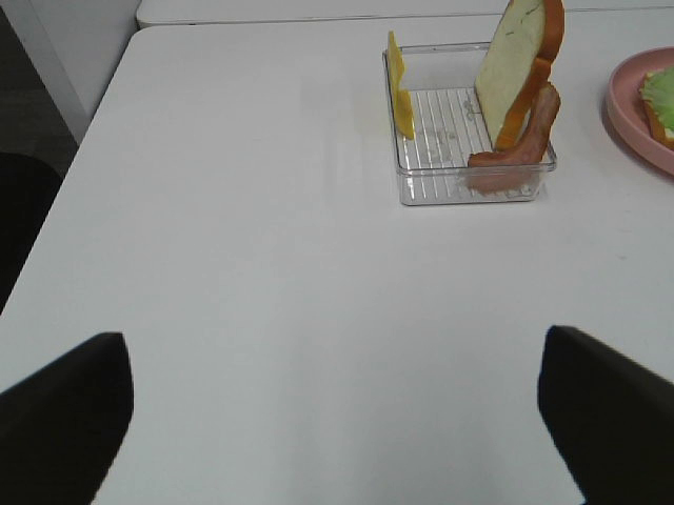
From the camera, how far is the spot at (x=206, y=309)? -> Approx. 41.1 cm.
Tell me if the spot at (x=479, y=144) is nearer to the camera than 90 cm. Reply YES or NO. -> YES.
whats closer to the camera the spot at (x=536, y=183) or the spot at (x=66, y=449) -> The spot at (x=66, y=449).
